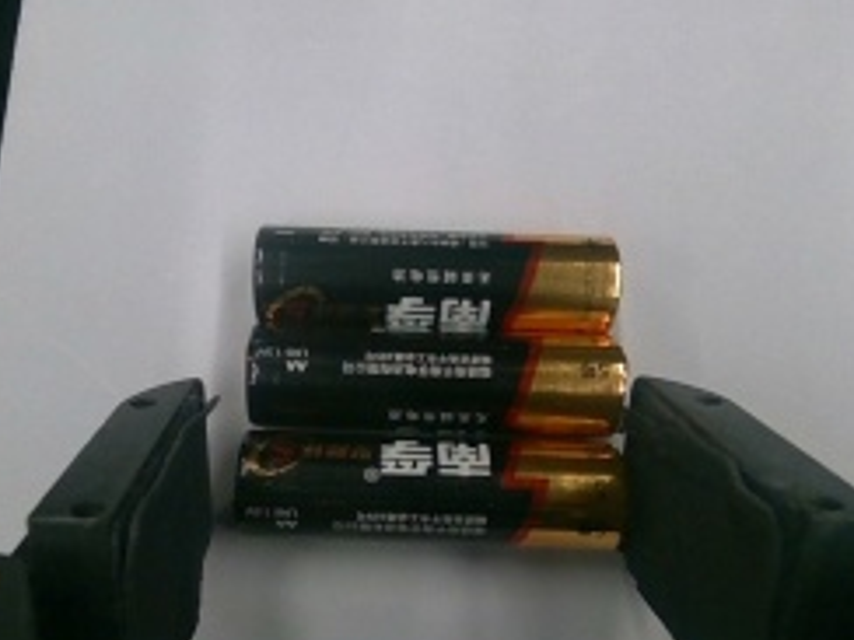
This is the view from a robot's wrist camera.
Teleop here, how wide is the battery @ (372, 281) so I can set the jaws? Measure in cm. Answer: The physical width of the battery @ (372, 281) comes out to 1.4 centimeters.
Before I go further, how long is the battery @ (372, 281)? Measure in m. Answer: In real life, the battery @ (372, 281) is about 0.048 meters long.
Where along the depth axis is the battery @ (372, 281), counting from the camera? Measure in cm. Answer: Measured from the camera, the battery @ (372, 281) is 10.1 centimeters away.
